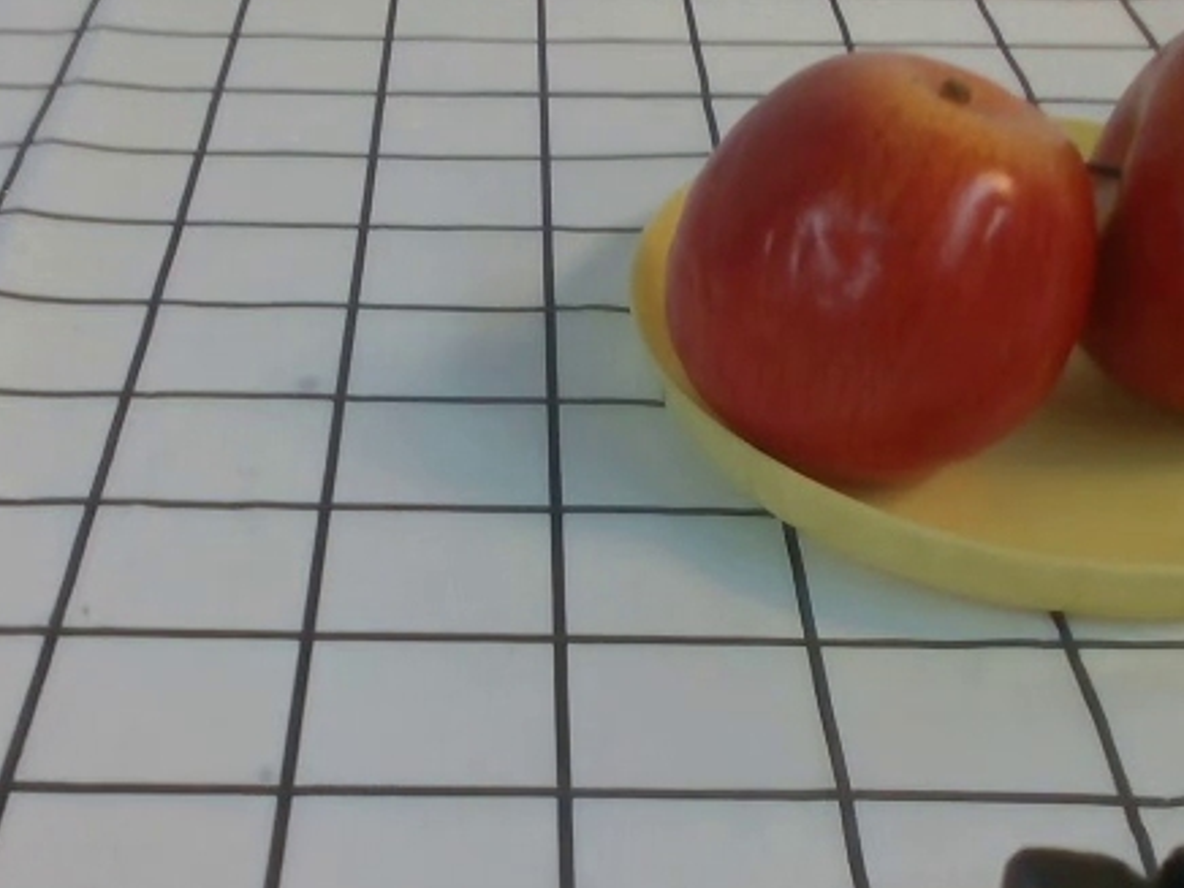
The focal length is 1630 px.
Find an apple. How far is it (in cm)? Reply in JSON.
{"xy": [881, 262], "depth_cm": 29.4}
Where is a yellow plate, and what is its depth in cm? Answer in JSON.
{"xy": [1117, 509], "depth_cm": 33.9}
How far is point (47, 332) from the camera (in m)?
0.394
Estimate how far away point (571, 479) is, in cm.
35.2
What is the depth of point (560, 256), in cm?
42.1
